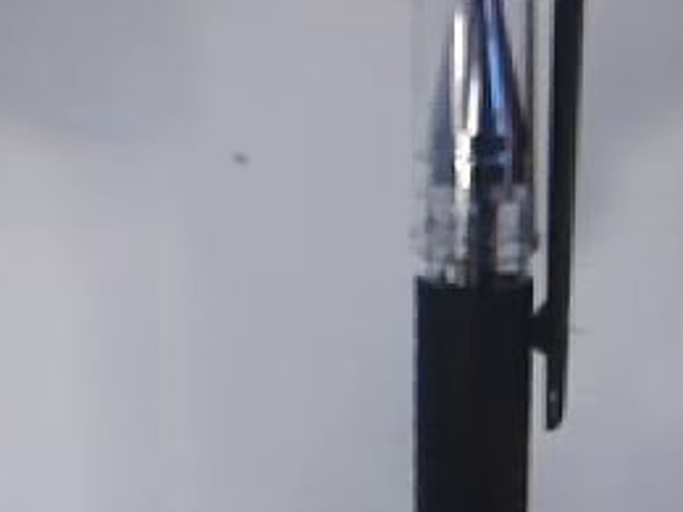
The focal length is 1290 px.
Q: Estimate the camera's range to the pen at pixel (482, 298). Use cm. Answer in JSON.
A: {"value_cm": 10}
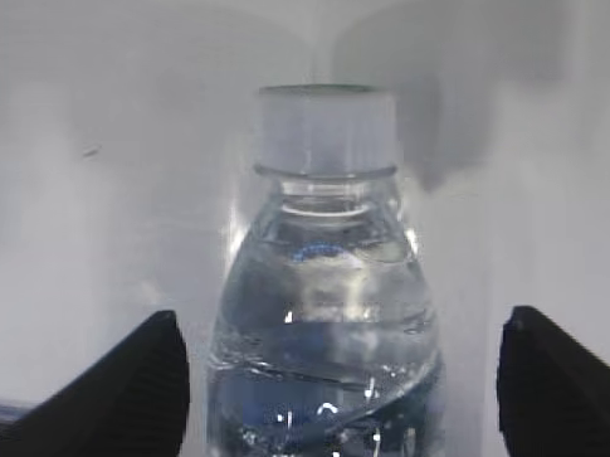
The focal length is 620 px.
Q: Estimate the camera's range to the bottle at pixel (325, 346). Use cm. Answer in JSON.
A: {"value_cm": 14}
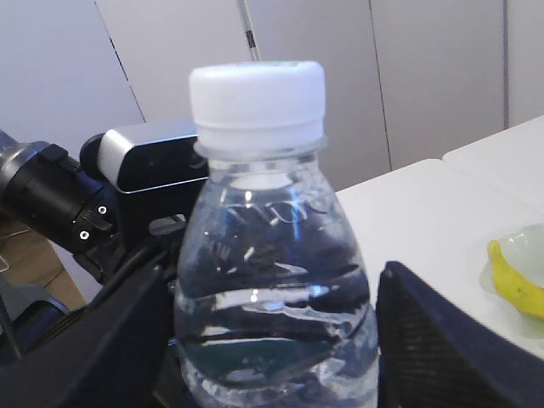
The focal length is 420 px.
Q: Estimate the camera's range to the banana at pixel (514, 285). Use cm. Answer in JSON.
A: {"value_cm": 49}
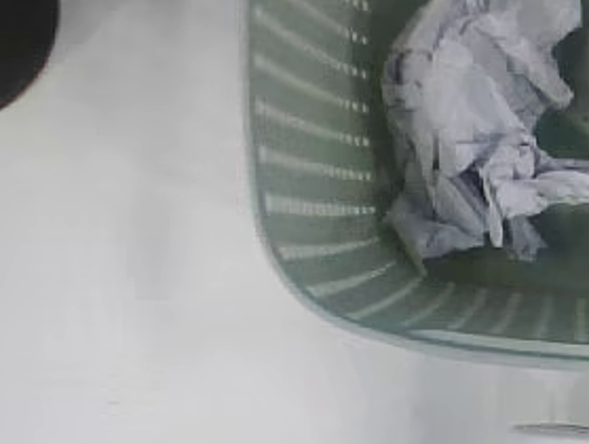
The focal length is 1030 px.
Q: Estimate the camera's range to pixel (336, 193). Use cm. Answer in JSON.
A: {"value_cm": 29}
